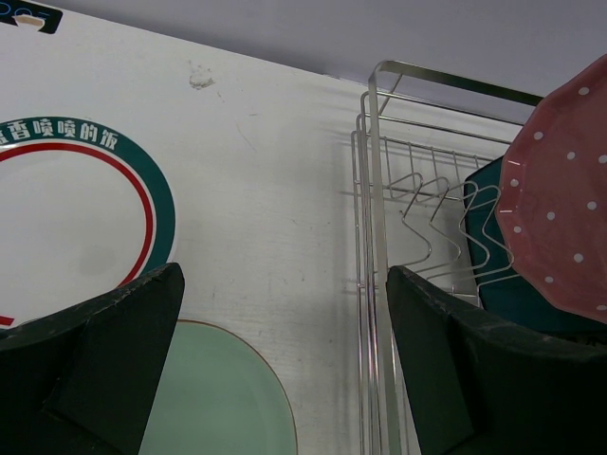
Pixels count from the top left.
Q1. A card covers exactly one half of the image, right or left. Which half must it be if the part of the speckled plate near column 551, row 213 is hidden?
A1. right

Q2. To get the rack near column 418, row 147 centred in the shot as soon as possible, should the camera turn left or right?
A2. right

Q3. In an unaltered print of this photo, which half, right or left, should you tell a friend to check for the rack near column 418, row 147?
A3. right

